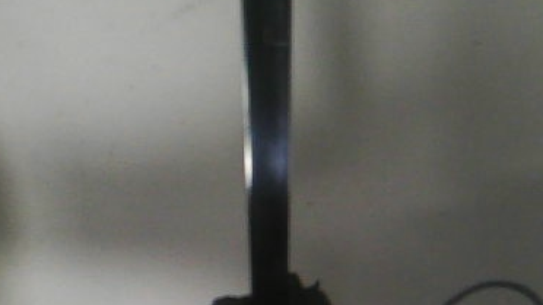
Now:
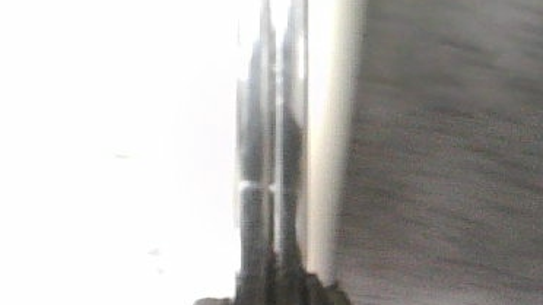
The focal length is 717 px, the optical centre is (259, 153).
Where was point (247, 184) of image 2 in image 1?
moved
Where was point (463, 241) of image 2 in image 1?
out of view
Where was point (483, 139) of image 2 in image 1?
out of view
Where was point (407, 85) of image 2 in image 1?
out of view
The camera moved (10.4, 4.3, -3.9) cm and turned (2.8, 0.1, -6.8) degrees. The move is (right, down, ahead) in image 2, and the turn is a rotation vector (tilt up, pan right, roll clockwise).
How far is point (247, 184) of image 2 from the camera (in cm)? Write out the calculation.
Same point in image 1: it moved, so can't triangulate
Estimated depth ≈ 11.5 cm
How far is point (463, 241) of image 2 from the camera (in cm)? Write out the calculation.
Same point in image 1: out of view, so can't triangulate
Estimated depth ≈ 18.6 cm
